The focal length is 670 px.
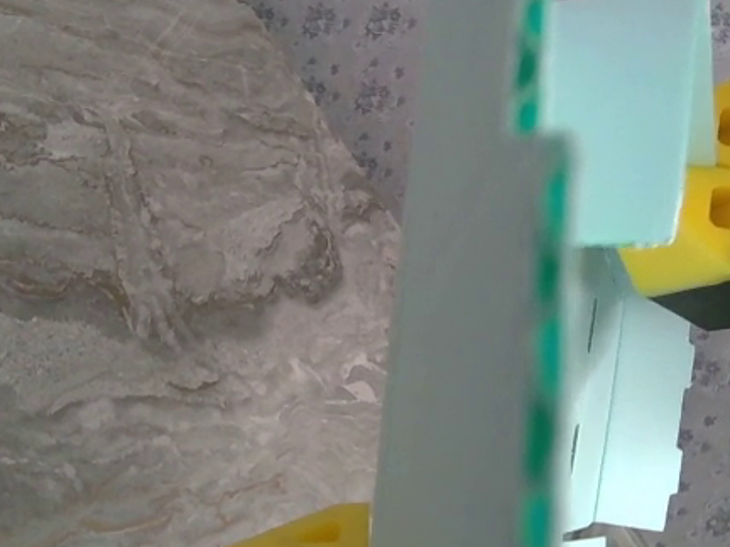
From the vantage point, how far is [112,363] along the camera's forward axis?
0.398 meters

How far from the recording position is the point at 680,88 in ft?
0.368

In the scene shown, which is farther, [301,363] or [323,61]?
[323,61]

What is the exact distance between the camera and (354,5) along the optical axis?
0.794 meters

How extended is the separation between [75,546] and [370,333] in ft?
1.077

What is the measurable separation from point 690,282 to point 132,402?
1.076 ft

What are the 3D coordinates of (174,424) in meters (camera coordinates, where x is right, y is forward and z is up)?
(-0.117, 0.406, -0.093)

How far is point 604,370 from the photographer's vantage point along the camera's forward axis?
239mm

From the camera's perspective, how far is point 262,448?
0.446 metres

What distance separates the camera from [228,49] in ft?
2.269

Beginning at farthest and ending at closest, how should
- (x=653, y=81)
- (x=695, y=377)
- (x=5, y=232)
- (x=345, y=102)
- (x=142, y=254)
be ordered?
(x=345, y=102) → (x=695, y=377) → (x=142, y=254) → (x=5, y=232) → (x=653, y=81)

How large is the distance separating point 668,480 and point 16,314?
0.340 metres

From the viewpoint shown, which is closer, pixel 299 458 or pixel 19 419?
pixel 19 419

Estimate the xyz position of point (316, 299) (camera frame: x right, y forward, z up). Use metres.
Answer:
(-0.042, 0.574, -0.023)

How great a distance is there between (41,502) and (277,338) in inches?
8.67

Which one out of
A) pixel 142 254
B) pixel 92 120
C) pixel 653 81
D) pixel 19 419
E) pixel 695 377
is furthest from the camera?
pixel 695 377

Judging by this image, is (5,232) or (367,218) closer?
(5,232)

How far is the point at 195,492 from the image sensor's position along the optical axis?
0.392m

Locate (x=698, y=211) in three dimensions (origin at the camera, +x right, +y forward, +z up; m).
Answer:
(0.076, 0.150, 0.014)

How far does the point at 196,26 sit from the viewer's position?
66.9 cm

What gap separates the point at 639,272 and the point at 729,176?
0.032 metres

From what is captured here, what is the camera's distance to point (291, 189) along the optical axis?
636 millimetres

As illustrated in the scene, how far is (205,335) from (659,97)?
392 millimetres
